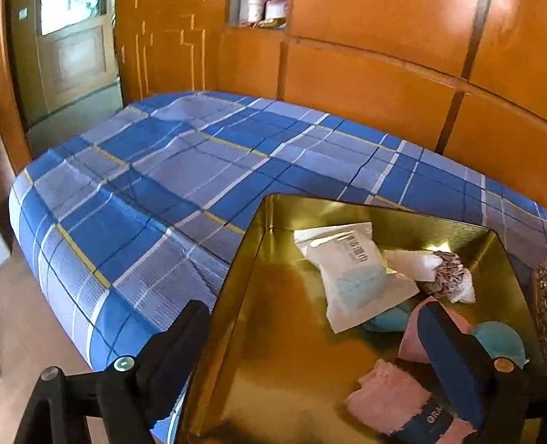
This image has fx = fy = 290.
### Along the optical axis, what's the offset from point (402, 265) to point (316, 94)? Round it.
35 centimetres behind.

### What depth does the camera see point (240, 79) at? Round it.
Depth: 70 centimetres.

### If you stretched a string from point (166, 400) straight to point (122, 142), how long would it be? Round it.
Just about 55 centimetres.

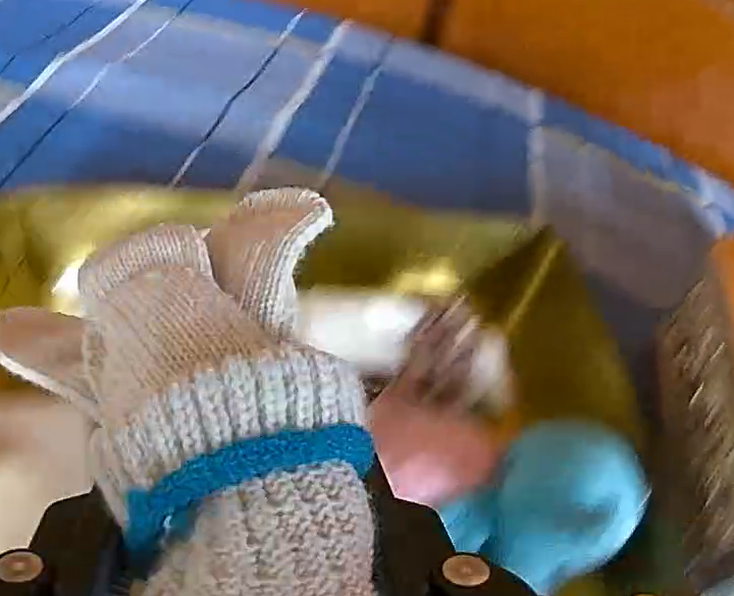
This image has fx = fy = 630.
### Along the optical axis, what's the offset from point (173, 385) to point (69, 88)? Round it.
28 centimetres behind.

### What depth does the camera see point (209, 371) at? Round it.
Depth: 9 centimetres.

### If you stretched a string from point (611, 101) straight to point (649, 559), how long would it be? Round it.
Just about 43 centimetres.

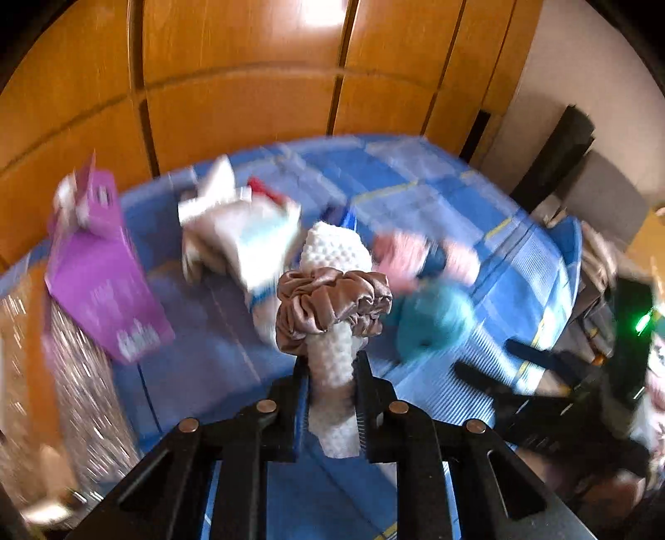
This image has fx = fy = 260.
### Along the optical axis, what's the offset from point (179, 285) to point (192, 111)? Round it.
7 centimetres behind.

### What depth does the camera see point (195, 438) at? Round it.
Depth: 6 centimetres.

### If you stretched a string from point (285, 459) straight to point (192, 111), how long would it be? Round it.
Just about 47 centimetres.

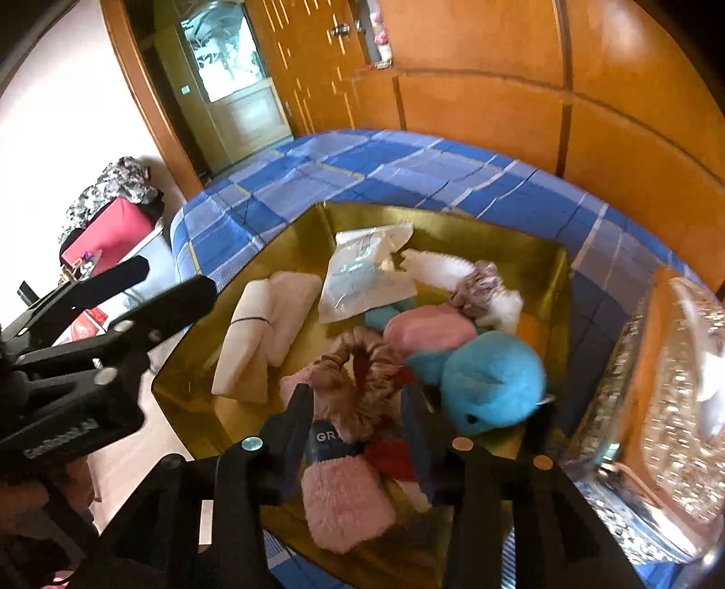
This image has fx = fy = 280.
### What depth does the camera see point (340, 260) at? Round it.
Depth: 25 centimetres.

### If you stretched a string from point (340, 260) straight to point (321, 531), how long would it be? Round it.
Just about 21 centimetres.

